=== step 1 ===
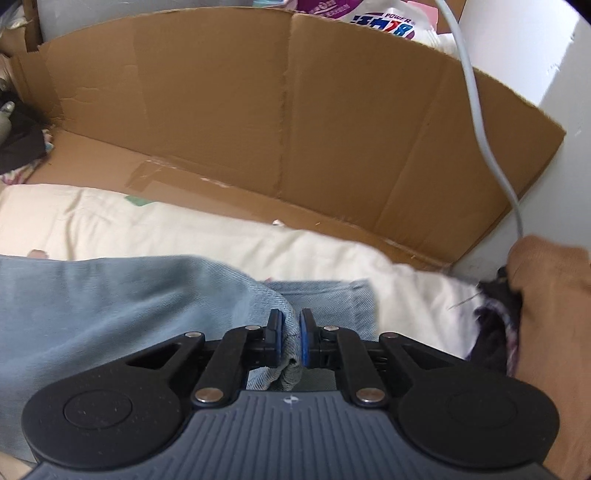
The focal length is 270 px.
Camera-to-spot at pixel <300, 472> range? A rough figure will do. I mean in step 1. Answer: 38 mm
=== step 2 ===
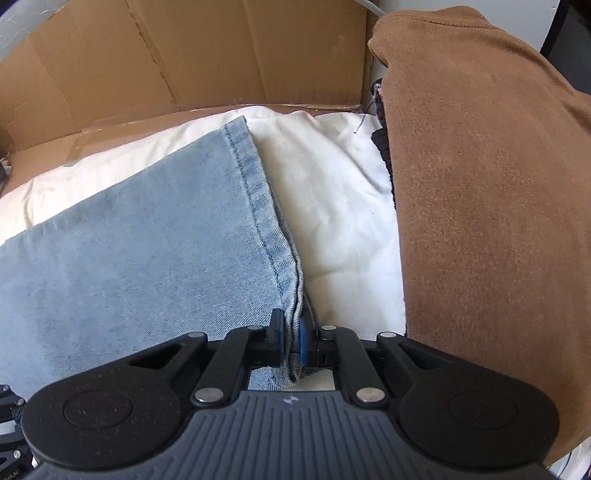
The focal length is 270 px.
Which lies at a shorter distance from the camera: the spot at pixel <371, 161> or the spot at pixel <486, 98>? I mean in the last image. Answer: the spot at pixel <486, 98>
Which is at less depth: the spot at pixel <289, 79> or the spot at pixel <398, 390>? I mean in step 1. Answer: the spot at pixel <398, 390>
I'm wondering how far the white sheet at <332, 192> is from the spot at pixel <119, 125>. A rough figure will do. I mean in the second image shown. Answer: 325 mm
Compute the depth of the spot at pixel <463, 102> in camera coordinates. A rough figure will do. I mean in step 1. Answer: 149 mm
